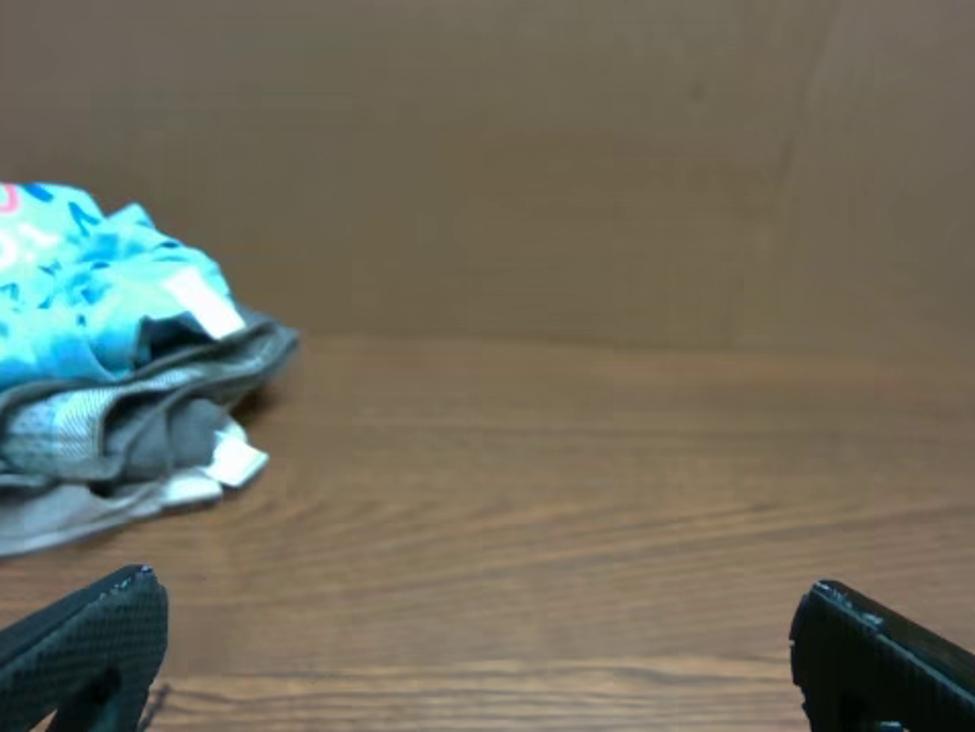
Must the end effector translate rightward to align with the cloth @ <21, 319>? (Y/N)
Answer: N
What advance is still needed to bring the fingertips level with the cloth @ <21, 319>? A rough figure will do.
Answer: 23 cm
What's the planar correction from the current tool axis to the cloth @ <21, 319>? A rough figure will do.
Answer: 23 cm left, then 5 cm down
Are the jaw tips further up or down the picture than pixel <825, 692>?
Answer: up
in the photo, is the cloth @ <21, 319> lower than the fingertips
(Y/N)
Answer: N
